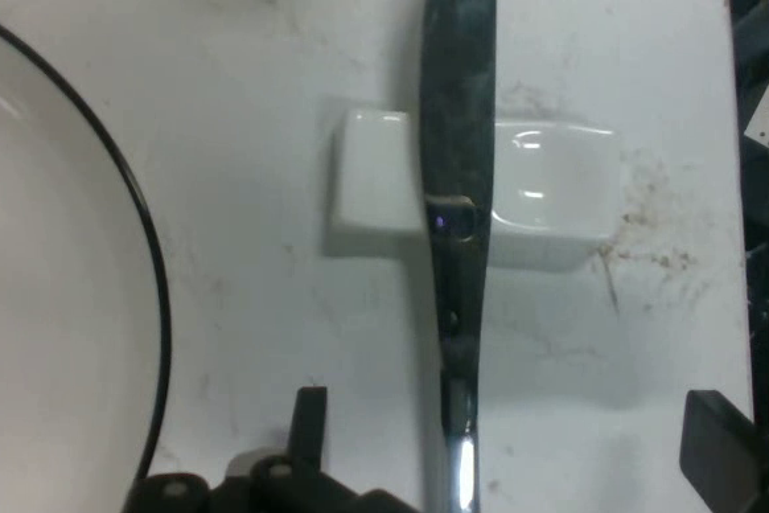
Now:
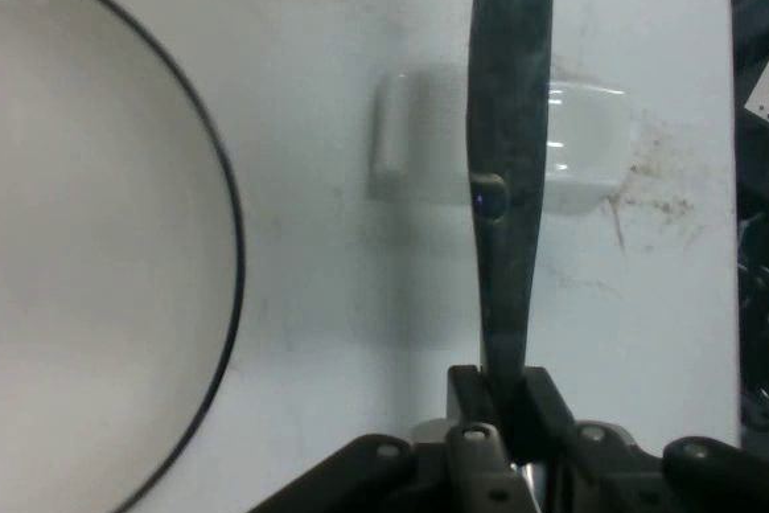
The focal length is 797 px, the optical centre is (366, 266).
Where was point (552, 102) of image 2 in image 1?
[530, 146]
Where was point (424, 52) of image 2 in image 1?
[386, 89]
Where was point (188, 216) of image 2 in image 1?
[115, 280]
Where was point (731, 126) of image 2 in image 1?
[736, 165]
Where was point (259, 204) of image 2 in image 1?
[199, 264]
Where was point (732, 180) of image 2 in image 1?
[739, 228]
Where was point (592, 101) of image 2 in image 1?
[577, 143]
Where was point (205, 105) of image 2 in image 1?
[136, 152]
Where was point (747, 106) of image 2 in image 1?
[747, 132]
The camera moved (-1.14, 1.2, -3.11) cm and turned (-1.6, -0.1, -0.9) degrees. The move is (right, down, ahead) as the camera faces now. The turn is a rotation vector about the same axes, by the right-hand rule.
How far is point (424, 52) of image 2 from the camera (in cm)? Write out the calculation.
In image 1: (386, 89)
Lens distortion: small
Corrected for the turn = (386, 89) rotated by (1.6, 0.1, 0.9) degrees = (391, 66)
Parallax in x = 391 - 424 = -33 px
Pixels from centre = 391 - 366 = 25 px
Depth = (focal length × move right - pixels from centre × move ahead) / parallax = (797 × (-1.14) - 25 × (-3.11)) / (-33) = (-908.58 - (-77.75)) / (-33) = -830.83 / (-33) = 25.2 cm
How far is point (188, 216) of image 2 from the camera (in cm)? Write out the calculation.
In image 1: (115, 280)
Lens distortion: small
Corrected for the turn = (115, 280) rotated by (1.6, 0.1, 0.9) degrees = (117, 254)
Parallax in x = 117 - 188 = -71 px
Pixels from centre = 117 - 366 = -249 px
Depth = (focal length × move right - pixels from centre × move ahead) / parallax = (797 × (-1.14) - (-249) × (-3.11)) / (-71) = (-908.58 - 774.39) / (-71) = -1682.97 / (-71) = 23.7 cm
